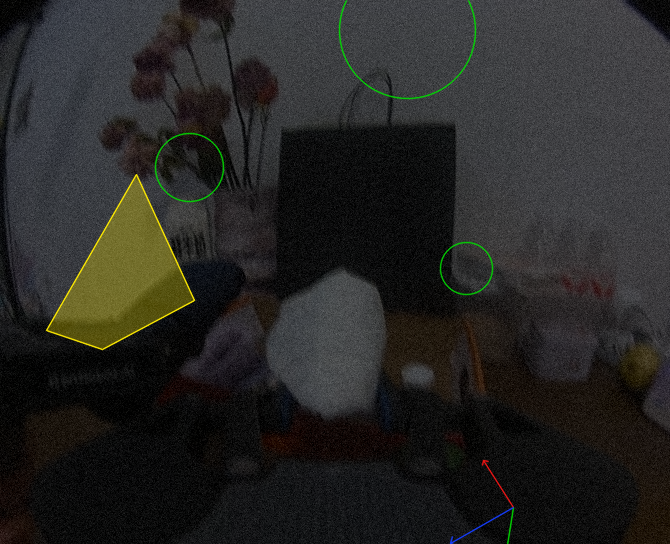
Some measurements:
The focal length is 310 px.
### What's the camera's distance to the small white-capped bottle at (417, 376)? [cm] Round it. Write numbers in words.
Thirty-six centimetres

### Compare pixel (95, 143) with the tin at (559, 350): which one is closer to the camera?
The tin at (559, 350)

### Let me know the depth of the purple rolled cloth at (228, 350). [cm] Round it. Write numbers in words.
Thirty-four centimetres

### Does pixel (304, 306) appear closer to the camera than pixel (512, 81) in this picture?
Yep

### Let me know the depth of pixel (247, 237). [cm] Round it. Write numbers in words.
Forty-five centimetres

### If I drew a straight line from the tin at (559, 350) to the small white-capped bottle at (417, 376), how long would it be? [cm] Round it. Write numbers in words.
Twenty-one centimetres

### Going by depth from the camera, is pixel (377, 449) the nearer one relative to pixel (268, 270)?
Yep

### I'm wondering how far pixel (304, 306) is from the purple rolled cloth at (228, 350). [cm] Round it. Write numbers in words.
Twenty-three centimetres

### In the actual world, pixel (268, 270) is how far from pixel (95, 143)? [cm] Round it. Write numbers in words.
Eighty-one centimetres

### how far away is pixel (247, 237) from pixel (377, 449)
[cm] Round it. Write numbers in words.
Thirty-six centimetres

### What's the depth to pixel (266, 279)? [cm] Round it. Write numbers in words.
Forty-nine centimetres

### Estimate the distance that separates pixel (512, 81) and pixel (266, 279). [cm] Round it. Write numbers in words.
Fifty-four centimetres

